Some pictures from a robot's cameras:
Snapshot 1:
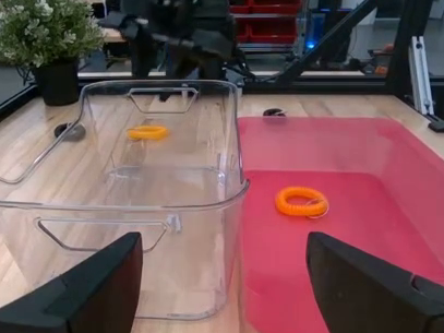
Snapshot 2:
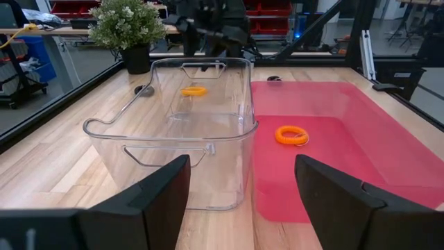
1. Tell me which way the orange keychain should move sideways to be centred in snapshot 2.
left
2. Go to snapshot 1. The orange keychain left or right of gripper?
right
